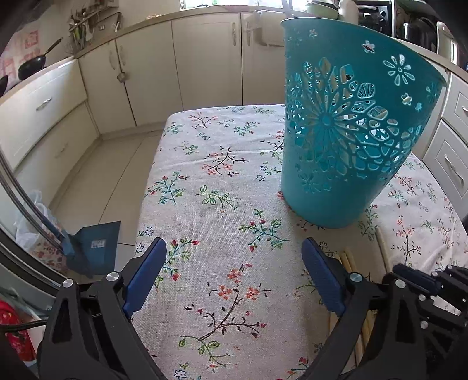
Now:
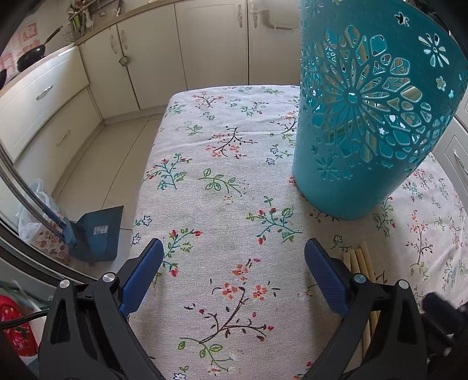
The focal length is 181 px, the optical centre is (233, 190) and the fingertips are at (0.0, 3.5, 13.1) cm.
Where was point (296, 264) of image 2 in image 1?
[284, 268]
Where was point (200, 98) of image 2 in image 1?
[196, 118]
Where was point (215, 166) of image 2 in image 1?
[211, 183]
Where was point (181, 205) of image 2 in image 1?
[180, 218]
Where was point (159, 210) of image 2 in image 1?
[160, 222]
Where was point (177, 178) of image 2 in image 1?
[176, 194]
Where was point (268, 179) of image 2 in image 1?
[258, 194]
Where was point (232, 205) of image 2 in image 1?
[226, 217]
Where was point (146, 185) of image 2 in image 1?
[148, 200]
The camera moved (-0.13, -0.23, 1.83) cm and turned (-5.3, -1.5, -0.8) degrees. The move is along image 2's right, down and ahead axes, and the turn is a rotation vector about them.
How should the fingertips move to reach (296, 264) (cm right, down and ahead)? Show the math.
Match in image 1: (284, 268)
Lens distortion: large, but it has little effect on this depth
With the camera's turn undone = (284, 268) rotated by (5.3, 1.5, 0.8) degrees = (286, 250)
Shift in y = 250 - 264 = -14 px
Pixels from centre = 250 - 190 = 60 px
Depth = (focal length · move down - pixels from centre · move ahead) / shift = (181 · (-0.23) - 60 · 1.83) / (-14) = (-41.63 - 109.8) / (-14) = -151.43 / (-14) = 10.8 cm
Right of the camera ≈ 4.2 cm
Down from the camera ≈ 5.0 cm
Offset = (right, down, depth) - fingertips = (4.2, 5.0, 10.8) - (0.0, 3.5, 13.1) = (4.2, 1.5, -2.3) cm
Between the fingers? maybe
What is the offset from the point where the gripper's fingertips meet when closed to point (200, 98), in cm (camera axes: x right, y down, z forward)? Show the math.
Match in image 1: (196, 118)
Lens distortion: too large to triangulate
Depth ≈ 26.4 cm
Right of the camera ≈ -5.3 cm
Down from the camera ≈ -15.0 cm
Offset = (right, down, depth) - fingertips = (-5.3, -15.0, 26.4) - (0.0, 3.5, 13.1) = (-5.3, -18.5, 13.3) cm
Between the fingers? no
